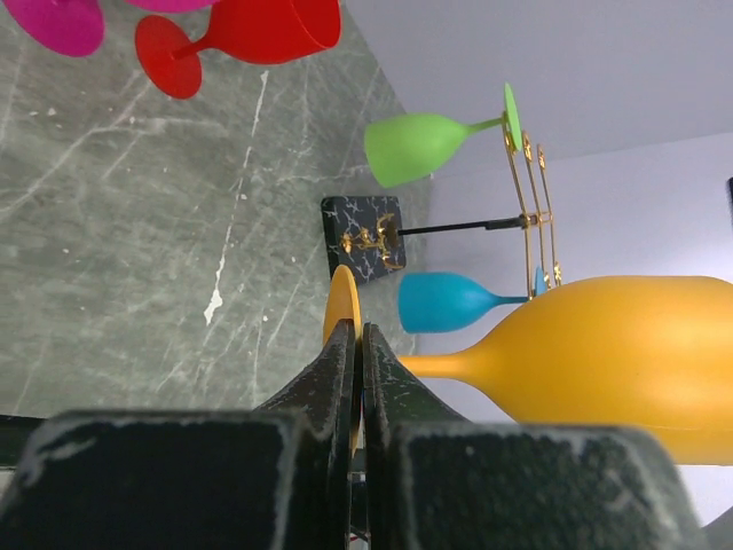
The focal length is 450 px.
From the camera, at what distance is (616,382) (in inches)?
6.54

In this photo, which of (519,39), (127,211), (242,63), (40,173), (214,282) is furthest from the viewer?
(519,39)

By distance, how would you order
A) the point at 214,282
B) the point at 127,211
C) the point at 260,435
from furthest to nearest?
the point at 214,282
the point at 127,211
the point at 260,435

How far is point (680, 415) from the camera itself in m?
0.163

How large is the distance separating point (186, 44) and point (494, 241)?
2.567 feet

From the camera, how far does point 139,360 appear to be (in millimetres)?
379

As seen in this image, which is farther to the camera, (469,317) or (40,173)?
(469,317)

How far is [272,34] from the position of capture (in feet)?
1.128

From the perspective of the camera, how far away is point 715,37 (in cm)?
72.2

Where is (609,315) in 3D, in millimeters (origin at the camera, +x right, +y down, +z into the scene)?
(95, 15, 173)

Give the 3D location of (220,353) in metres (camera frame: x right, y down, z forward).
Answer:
(-0.149, 0.078, 0.462)

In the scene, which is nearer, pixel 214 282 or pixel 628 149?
pixel 214 282

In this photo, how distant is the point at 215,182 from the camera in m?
0.471

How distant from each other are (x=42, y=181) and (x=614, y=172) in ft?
3.368

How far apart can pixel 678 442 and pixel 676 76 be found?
0.879m

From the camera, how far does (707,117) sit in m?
0.872

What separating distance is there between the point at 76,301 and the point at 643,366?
36.3cm

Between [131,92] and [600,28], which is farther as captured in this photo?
[600,28]

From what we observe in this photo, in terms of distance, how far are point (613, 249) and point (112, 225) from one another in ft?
2.949

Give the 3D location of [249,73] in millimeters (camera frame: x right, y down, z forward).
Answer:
(-137, -241, 526)

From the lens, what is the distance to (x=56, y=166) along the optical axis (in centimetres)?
32.7

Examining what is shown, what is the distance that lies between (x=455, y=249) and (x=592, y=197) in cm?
31.8

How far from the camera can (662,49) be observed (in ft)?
2.473
